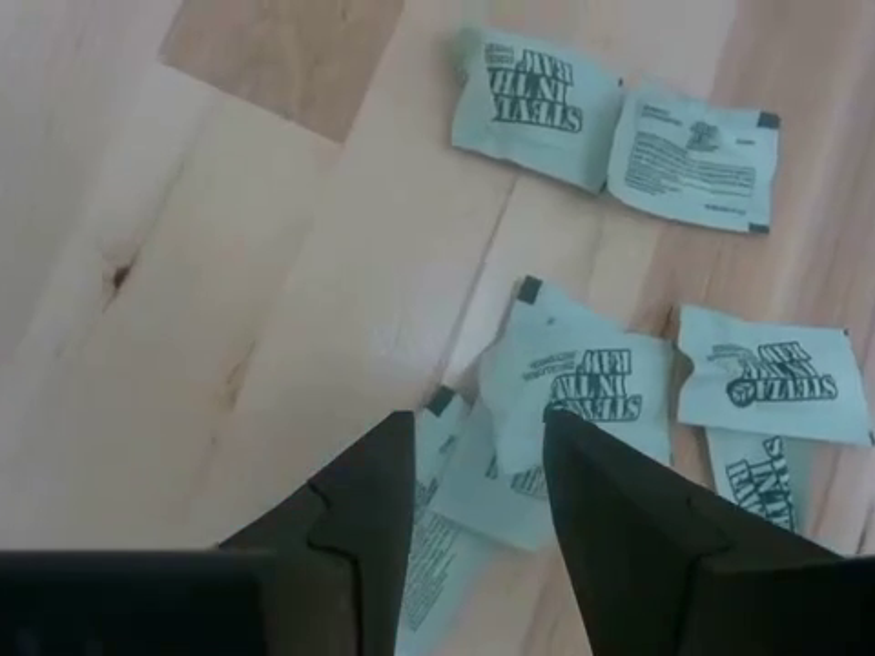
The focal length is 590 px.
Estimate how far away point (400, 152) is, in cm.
14.6
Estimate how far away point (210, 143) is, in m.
0.136
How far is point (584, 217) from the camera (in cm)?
15.7
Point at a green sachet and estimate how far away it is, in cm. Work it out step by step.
Position in the image: (538, 108)
Edge pixels: (465, 82), (612, 131)
Size in the image = sqrt((612 - 465)**2 + (131 - 82)**2) = 155 px
Physical size ~ 4.1 cm
Depth = focal length * physical size / size in the image = 590 * 4.1 / 155 = 15.6 cm
